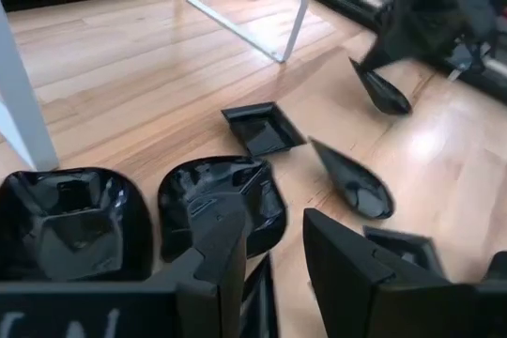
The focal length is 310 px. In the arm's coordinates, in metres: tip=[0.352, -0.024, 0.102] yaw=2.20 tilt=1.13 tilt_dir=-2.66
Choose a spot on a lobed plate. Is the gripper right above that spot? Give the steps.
Lobed plate: pixel (181, 195)
Going straight down, the gripper lands at: (213, 320)
Gap right in the picture ≈ -0.034 m
Gap up in the picture ≈ 0.071 m
Picture right, in the arm's axes = (cos(yaw), sin(yaw)) = (cos(2.20), sin(2.20)) = (-0.589, 0.808)
Picture up, in the arm's axes = (-sin(yaw), cos(yaw)) = (-0.808, -0.589)
Move = gap right * picture right + gap up * picture up = -0.034 * (-0.589, 0.808) + 0.071 * (-0.808, -0.589) = (-0.037, -0.069) m
New position = tip + move = (0.352, -0.024) + (-0.037, -0.069) = (0.315, -0.093) m
Length of the move = sqrt((-0.037)^2 + (-0.069)^2) = 0.078 m
Lined up (within 0.02 m)? 0.078 >= 0.02, so no
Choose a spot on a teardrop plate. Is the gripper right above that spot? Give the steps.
Teardrop plate: pixel (383, 89)
Going straight down, the gripper lands at: (213, 320)
Gap right in the picture ≈ 0.185 m
Gap up in the picture ≈ 0.274 m
Picture right, in the arm's axes = (cos(yaw), sin(yaw)) = (cos(2.20), sin(2.20)) = (-0.589, 0.808)
Picture up, in the arm's axes = (-sin(yaw), cos(yaw)) = (-0.808, -0.589)
Move = gap right * picture right + gap up * picture up = 0.185 * (-0.589, 0.808) + 0.274 * (-0.808, -0.589) = (-0.330, -0.012) m
New position = tip + move = (0.352, -0.024) + (-0.330, -0.012) = (0.022, -0.036) m
Length of the move = sqrt((-0.330)^2 + (-0.012)^2) = 0.330 m
Lined up (within 0.02 m)? 0.330 >= 0.02, so no
